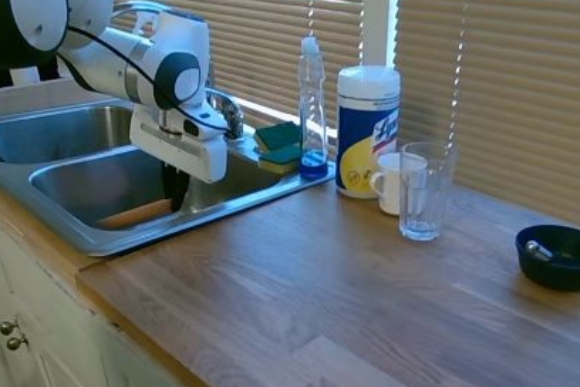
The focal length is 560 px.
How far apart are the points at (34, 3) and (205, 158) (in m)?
0.516
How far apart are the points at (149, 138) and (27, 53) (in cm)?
57.1
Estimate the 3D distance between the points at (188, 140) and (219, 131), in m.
0.054
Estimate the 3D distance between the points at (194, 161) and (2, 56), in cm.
52.8
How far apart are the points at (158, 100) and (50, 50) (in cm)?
36.8
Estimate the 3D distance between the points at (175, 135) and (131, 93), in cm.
14.0
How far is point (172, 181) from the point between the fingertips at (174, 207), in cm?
6.0
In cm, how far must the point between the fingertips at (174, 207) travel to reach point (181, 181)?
6.9
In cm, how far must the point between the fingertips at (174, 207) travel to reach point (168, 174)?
6.9
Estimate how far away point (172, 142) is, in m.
0.968
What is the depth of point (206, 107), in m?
0.944
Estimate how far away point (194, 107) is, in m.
0.917
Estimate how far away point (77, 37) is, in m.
0.601
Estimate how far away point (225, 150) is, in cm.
95.1
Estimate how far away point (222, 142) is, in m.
0.944
